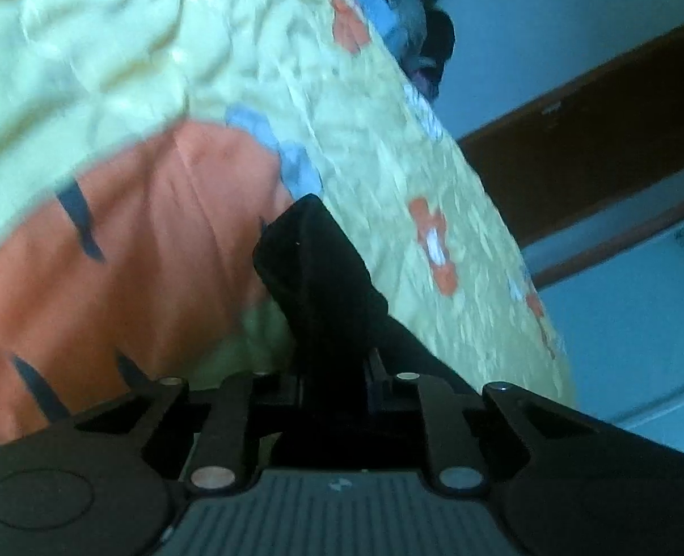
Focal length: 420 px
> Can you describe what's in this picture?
A dark gripper is holding a piece of black fabric over a colourful printed bedspread, with a blue wall and brown wood in the background.
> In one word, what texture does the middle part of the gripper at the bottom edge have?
Ribbed
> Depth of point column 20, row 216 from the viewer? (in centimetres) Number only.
10.0
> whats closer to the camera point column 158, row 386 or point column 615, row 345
point column 158, row 386
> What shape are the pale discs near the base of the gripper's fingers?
They are round or oval.
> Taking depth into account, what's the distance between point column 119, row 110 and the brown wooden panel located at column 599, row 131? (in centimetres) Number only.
269.9
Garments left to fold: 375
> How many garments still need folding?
375 garments
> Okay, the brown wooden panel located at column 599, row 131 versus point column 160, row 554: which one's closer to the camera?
point column 160, row 554
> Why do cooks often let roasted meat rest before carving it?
Resting helps the meat keep more of its juices when it is cut.
